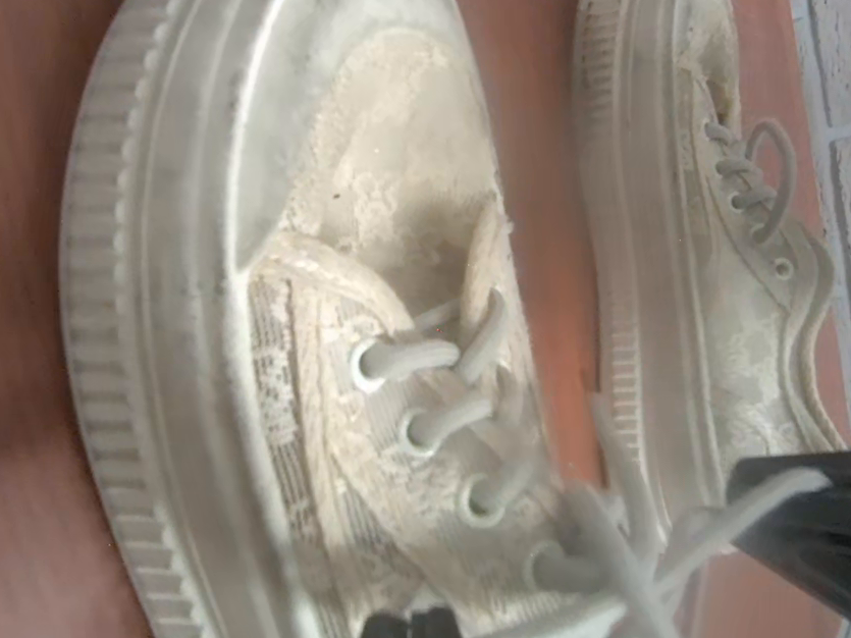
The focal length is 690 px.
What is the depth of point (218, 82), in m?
0.11
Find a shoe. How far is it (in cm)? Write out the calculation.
Location: (716, 278)
Edge pixels: (592, 236), (789, 215)
Span in pixels = sqrt((789 - 592)^2 + (236 - 215)^2) = 198 px
True span ≈ 7.6 cm
Depth = focal length * true span / span in pixels = 690 * 7.6 / 198 = 26.5 cm
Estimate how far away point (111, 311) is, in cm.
11.9
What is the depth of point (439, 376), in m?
0.13
